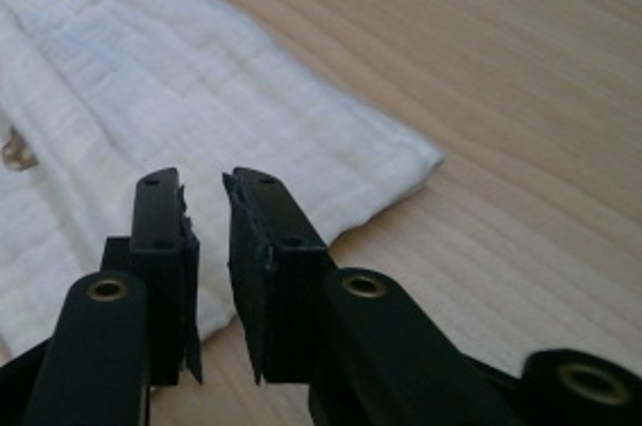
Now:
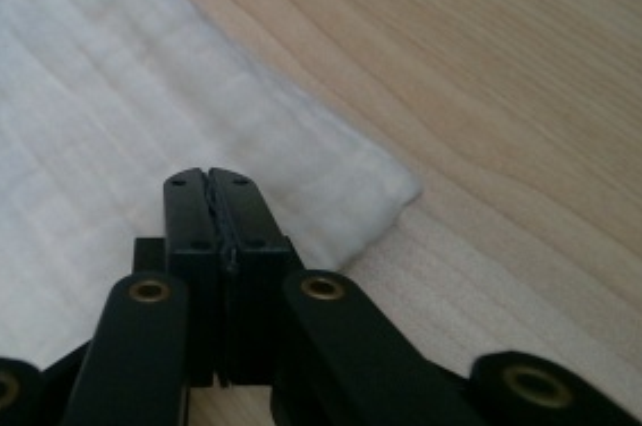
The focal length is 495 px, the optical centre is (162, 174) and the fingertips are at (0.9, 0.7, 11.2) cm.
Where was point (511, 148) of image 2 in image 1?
[506, 133]
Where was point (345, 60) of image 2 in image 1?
[380, 74]
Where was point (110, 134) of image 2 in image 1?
[213, 124]
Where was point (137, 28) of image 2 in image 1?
[231, 53]
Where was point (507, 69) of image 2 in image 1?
[498, 80]
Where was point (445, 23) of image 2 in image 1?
[450, 51]
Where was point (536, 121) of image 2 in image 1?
[521, 115]
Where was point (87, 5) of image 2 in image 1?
[192, 39]
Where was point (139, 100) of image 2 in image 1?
[234, 102]
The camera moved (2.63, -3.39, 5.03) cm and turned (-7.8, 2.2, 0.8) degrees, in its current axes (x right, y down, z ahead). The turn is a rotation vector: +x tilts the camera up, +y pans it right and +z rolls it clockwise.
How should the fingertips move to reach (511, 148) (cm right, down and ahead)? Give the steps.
Match in image 1: (506, 133)
Lens distortion: small
Without the rotation = (506, 133) rotated by (7.8, -2.2, -0.8) degrees = (484, 61)
Shift in y = 61 − 148 = -87 px
Pixels from centre = 61 − 174 = -113 px
Depth = (focal length × move down − pixels from centre × move ahead) / shift = (495 × (-3.39) − (-113) × 5.03) / (-87) = (-1678.05 − (-568.39)) / (-87) = -1109.66 / (-87) = 12.8 cm
Right of the camera = (x − centre x) × depth / focal length = (511 − 162) × 12.8 / 495 = 9.0 cm
Down from the camera = (y − centre y) × depth / focal length = (148 − 174) × 12.8 / 495 = -0.7 cm
From the fingertips = (right, down, depth) − fingertips = (9.0, -0.7, 12.8) − (0.9, 0.7, 11.2) = (8.1, -1.4, 1.6) cm
Is that point where the fingertips would close? no
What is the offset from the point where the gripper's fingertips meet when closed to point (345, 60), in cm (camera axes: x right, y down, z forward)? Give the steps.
Match in image 1: (380, 74)
Lens distortion: small
Without the rotation = (380, 74) rotated by (7.8, -2.2, -0.8) degrees = (364, 1)
Shift in y = 1 − 60 = -59 px
Pixels from centre = 1 − 174 = -173 px
Depth = (focal length × move down − pixels from centre × move ahead) / shift = (495 × (-3.39) − (-173) × 5.03) / (-59) = (-1678.05 − (-870.19)) / (-59) = -807.86 / (-59) = 13.7 cm
Right of the camera = (x − centre x) × depth / focal length = (345 − 162) × 13.7 / 495 = 5.1 cm
Down from the camera = (y − centre y) × depth / focal length = (60 − 174) × 13.7 / 495 = -3.2 cm
From the fingertips = (right, down, depth) − fingertips = (5.1, -3.2, 13.7) − (0.9, 0.7, 11.2) = (4.2, -3.9, 2.5) cm
Is that point where the fingertips would close? no
